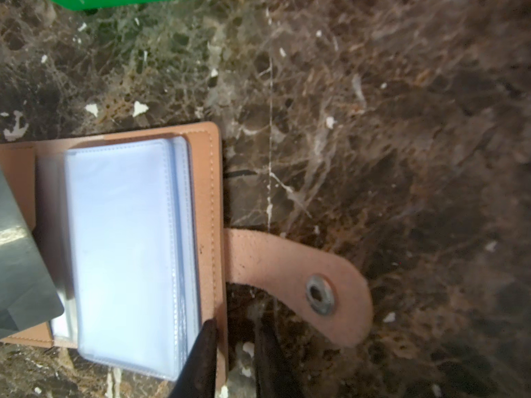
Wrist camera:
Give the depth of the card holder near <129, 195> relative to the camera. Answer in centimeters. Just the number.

9.9

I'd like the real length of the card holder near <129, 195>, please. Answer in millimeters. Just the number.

93

